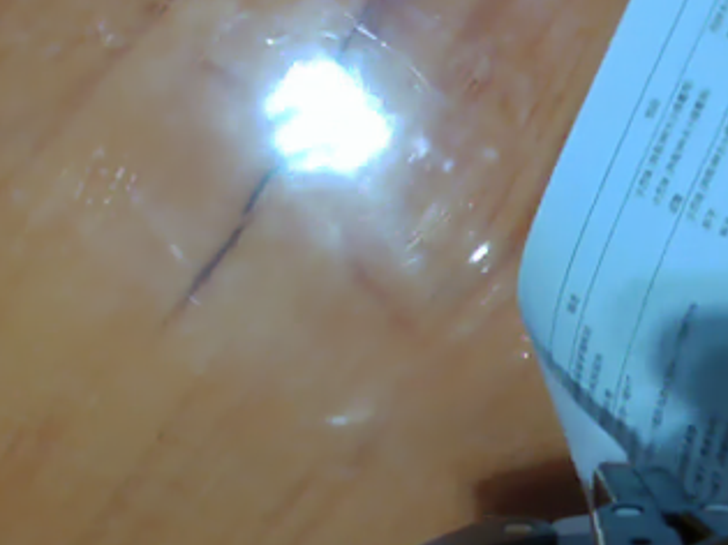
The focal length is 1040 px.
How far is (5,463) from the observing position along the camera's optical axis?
1.020ft

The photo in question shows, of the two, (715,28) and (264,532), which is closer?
(715,28)

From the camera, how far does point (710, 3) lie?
0.911 feet

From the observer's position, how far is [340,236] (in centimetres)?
29.7

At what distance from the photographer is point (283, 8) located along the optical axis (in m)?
0.296

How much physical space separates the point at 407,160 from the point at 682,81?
0.257ft

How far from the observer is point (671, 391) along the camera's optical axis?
0.267 m

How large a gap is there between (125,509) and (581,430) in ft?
0.432

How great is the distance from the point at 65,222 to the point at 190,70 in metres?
0.056

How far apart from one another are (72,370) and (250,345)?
0.168ft

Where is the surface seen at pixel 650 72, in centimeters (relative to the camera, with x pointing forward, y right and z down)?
(27.8, 7.8, -5.4)

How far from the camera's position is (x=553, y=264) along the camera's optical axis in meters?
0.280

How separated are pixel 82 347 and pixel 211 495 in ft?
0.184

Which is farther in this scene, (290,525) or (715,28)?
(290,525)

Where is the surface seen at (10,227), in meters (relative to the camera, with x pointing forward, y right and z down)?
(0.308, -0.100, -0.013)

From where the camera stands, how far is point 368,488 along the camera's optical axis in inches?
11.81

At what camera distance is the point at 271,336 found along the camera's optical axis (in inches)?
11.85

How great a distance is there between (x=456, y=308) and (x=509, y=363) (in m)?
0.022

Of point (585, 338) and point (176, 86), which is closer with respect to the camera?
point (585, 338)

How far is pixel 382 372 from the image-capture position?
29.8cm

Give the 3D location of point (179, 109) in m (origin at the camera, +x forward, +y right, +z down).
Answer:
(0.301, -0.052, -0.046)
